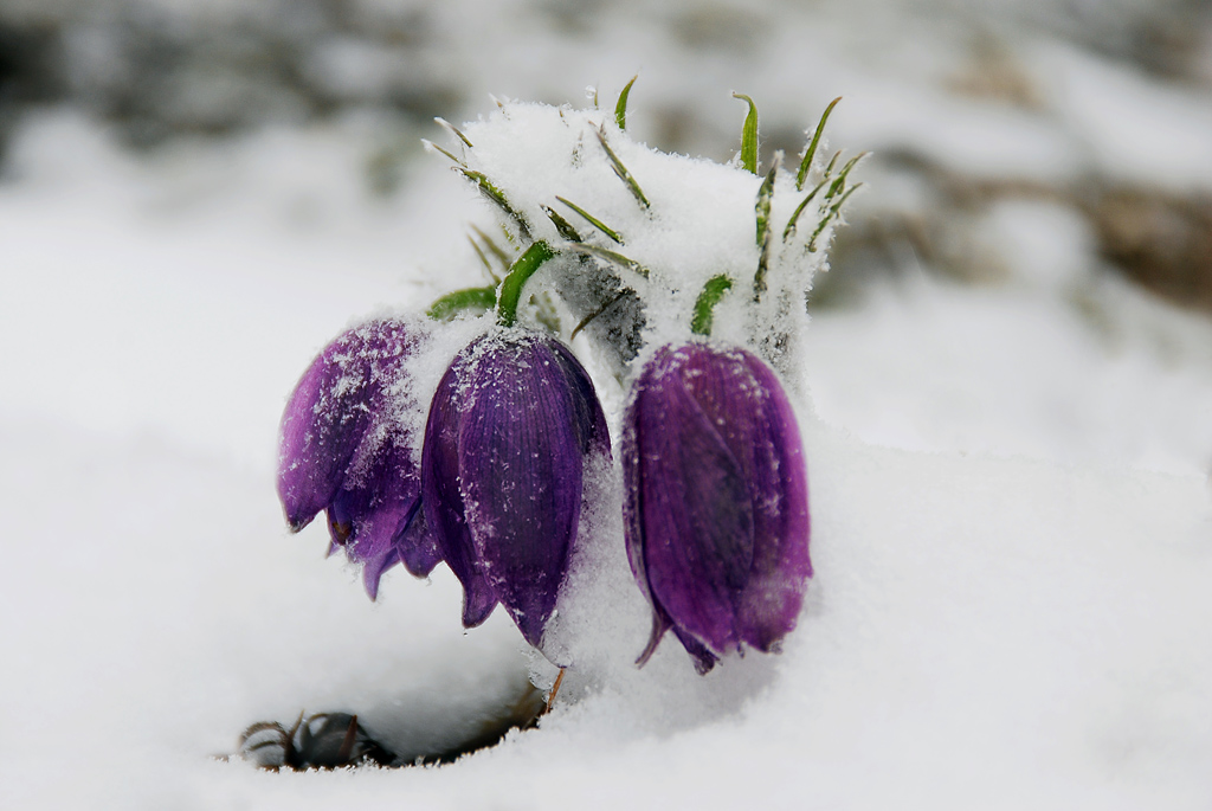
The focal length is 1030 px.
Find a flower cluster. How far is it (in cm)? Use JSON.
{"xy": [555, 410], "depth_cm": 11.8}
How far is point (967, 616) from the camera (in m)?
0.12
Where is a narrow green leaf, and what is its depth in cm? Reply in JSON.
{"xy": [765, 224], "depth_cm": 11.5}
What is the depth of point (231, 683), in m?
0.15
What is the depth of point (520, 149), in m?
0.13
